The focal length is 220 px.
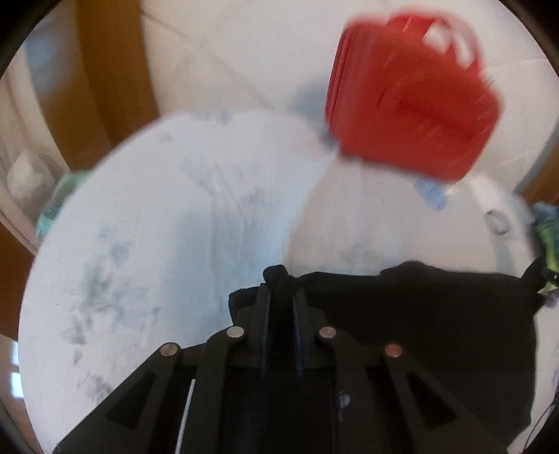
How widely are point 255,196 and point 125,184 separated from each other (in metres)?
0.214

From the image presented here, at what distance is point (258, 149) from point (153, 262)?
224mm

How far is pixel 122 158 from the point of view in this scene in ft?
0.987

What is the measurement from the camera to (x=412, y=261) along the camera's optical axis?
0.755ft

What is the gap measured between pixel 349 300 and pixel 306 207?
12.7 centimetres

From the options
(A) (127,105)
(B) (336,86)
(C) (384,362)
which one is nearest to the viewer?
(C) (384,362)

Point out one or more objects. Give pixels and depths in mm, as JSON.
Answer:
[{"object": "tablecloth", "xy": [157, 227], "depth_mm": 232}, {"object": "matt black cloth garment", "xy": [436, 314], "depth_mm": 186}, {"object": "red case", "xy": [412, 115], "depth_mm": 218}]

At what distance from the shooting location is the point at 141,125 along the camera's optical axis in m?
0.418

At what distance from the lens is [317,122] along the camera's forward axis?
1.242 feet

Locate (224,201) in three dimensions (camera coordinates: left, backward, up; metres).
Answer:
(0.068, -0.258, 0.043)

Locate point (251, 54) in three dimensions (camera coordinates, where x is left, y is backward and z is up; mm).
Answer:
(65, -363, 422)

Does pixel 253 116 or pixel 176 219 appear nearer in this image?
pixel 176 219

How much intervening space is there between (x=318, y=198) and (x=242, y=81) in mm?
395

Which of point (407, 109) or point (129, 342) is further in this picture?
point (407, 109)

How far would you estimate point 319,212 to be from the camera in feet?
0.852

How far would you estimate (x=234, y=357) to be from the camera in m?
0.069

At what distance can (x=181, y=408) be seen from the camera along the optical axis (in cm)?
5.3

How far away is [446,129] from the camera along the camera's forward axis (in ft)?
0.721
